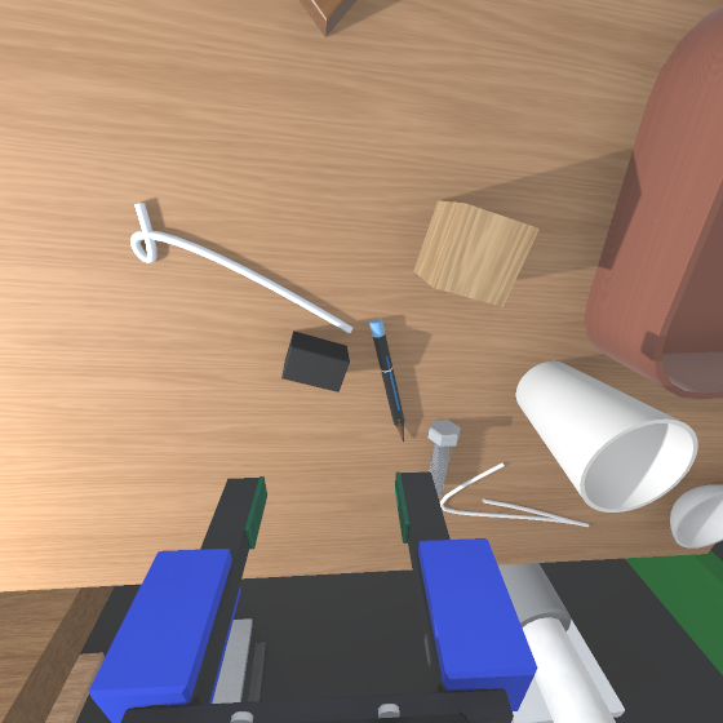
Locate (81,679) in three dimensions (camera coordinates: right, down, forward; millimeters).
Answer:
(-1215, 1384, 1538)

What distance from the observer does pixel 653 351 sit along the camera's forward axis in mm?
235

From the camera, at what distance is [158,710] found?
0.09m

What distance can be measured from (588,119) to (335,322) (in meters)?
0.21

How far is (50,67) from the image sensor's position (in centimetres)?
19.1

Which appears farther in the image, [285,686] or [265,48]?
[285,686]

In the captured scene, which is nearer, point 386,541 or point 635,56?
point 635,56

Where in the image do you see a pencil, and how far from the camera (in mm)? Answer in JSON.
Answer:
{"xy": [387, 375], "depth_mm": 287}

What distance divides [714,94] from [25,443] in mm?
519

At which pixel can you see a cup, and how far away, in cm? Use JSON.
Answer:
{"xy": [597, 421], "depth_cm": 22.9}

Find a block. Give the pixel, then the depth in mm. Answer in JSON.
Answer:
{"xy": [315, 362], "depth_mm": 250}

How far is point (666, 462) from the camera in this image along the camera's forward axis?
9.65 inches

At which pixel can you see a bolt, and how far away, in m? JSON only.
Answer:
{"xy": [443, 440], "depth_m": 0.303}

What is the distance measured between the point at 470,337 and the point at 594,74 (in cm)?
18.3

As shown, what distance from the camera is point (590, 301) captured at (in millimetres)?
285

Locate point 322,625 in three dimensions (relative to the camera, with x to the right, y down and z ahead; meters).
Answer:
(-0.194, 1.300, 1.742)

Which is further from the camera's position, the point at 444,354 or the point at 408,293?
the point at 444,354

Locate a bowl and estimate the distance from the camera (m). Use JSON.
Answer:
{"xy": [700, 519], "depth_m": 0.426}

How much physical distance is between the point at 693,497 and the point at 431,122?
0.47 meters

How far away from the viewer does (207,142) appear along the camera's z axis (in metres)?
0.21

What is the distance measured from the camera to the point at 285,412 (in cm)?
30.2

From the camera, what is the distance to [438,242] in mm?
226
